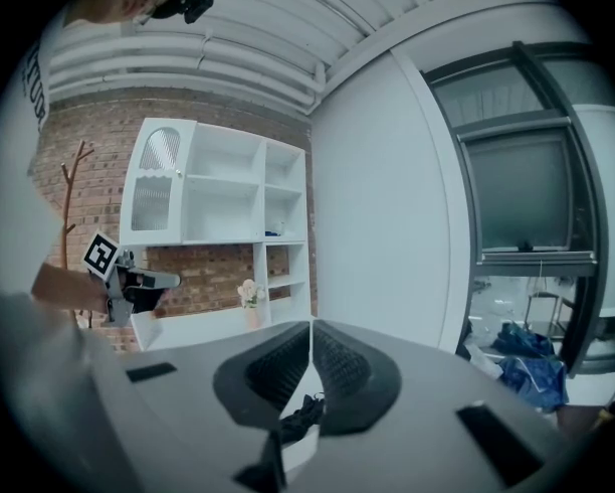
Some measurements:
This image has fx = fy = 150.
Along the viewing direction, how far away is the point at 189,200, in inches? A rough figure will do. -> approximately 30 in
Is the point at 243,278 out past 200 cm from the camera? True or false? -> false
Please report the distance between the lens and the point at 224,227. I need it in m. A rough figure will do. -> approximately 0.89 m
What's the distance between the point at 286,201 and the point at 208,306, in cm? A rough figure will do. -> approximately 92 cm
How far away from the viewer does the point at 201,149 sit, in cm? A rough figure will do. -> approximately 79 cm
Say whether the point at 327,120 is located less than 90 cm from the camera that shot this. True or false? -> false
